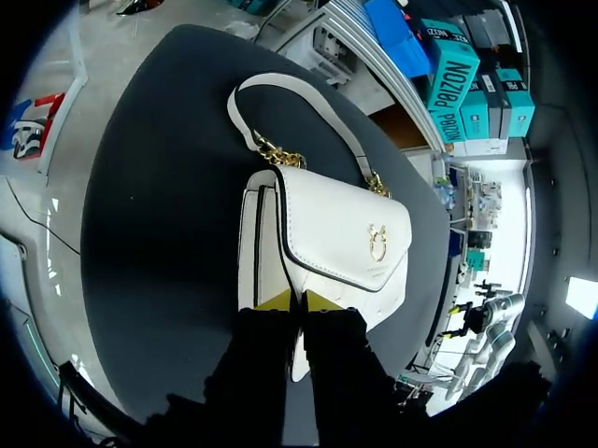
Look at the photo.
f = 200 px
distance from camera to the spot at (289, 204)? The camera is 0.101 m from the spot at (289, 204).
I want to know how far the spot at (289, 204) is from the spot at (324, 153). Around 0.119 m.
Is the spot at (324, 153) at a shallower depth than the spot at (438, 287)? yes
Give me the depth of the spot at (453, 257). Looks like 1.139 m.
